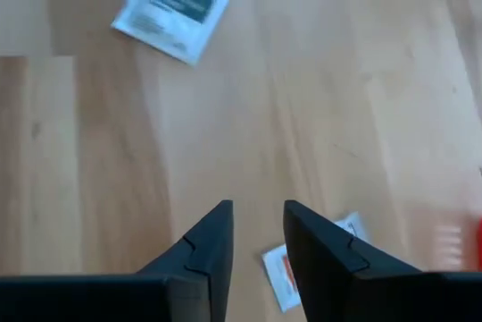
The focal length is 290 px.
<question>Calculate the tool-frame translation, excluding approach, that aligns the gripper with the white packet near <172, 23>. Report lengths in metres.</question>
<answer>0.048 metres left and 0.073 metres up</answer>
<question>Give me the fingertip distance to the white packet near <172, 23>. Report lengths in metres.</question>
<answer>0.130 metres</answer>
